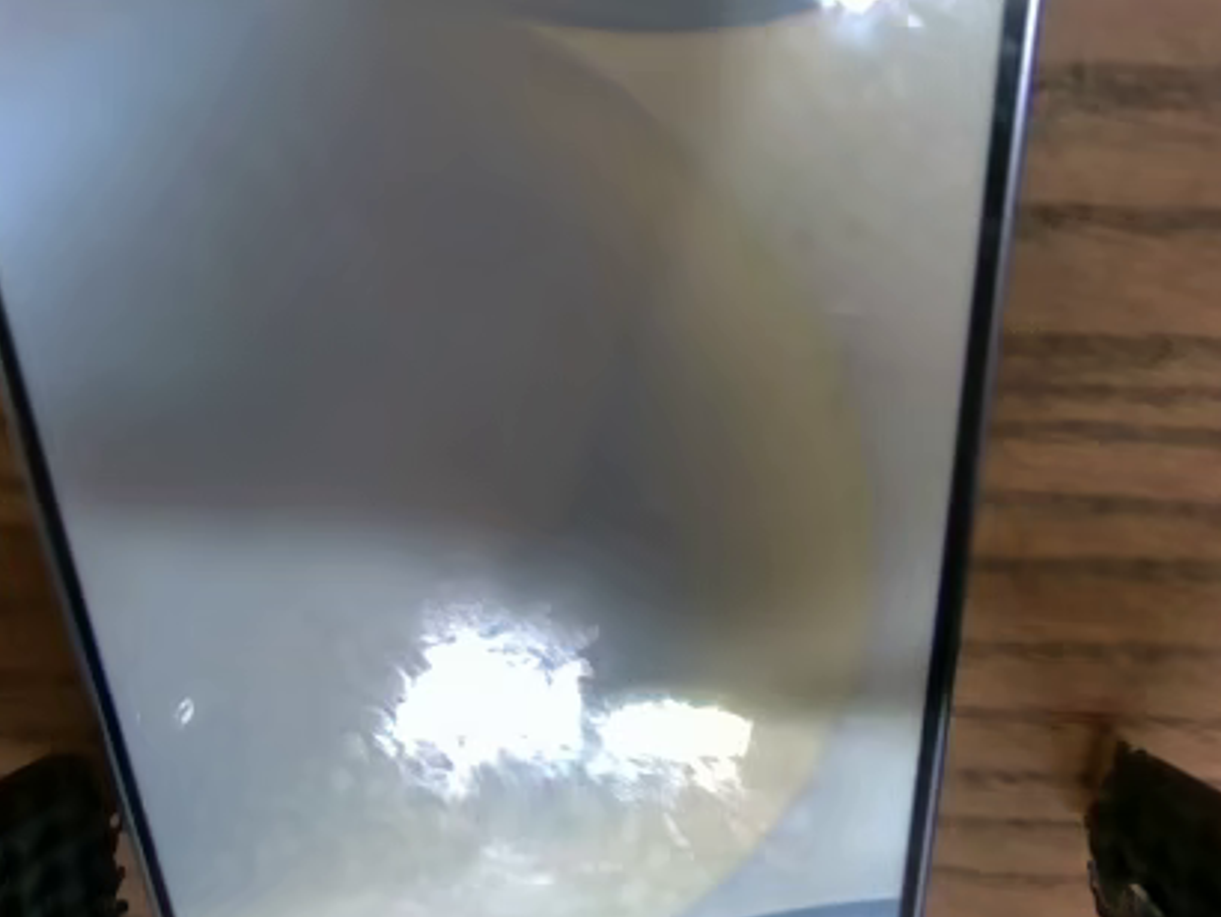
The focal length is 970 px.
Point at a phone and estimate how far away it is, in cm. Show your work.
Pixel: (519, 379)
Opposite edges: (31, 467), (975, 467)
Size in the image = 975 - 31 = 944 px
True size ~ 8.3 cm
Depth = focal length * true size / size in the image = 970 * 8.3 / 944 = 8.5 cm
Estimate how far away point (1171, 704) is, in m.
0.10
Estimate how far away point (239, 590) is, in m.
0.09
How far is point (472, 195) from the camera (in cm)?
7.5
